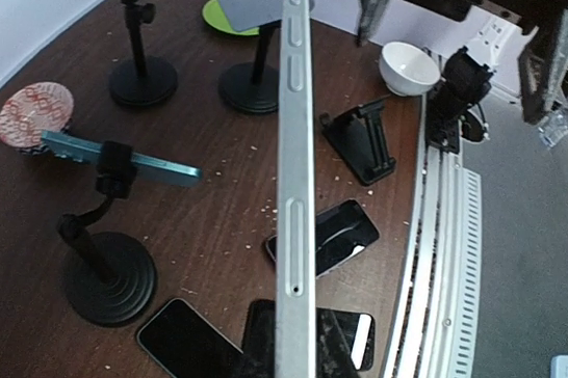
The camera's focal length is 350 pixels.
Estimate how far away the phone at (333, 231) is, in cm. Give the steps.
Physical span ≈ 7.1 cm
Edges: (321, 212), (350, 258)
Span in the image = √((350 − 321)² + (258 − 212)²) = 54 px
Depth = focal length × physical span ÷ span in the image = 350 × 7.1 ÷ 54 = 46.0 cm
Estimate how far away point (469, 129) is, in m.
0.633
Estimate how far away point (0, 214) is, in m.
0.343
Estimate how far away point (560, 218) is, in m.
0.549
